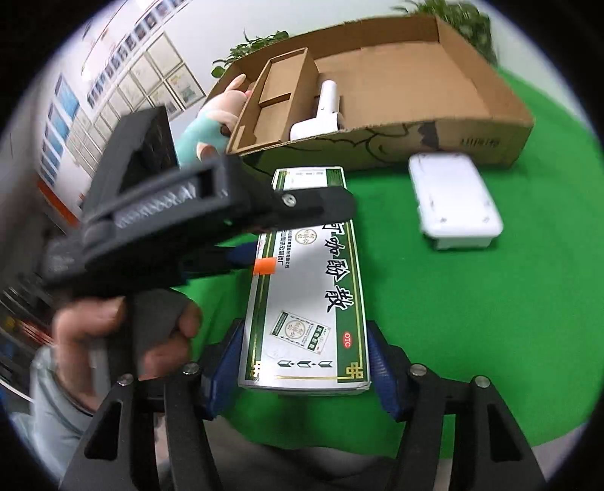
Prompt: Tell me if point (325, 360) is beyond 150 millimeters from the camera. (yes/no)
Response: no

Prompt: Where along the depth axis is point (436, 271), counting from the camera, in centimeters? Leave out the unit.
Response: 15.0

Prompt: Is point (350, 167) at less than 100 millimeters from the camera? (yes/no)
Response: no

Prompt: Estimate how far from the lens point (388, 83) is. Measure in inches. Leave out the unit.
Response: 10.7

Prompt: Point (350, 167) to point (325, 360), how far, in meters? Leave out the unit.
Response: 0.201

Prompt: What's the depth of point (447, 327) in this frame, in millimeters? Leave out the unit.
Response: 125

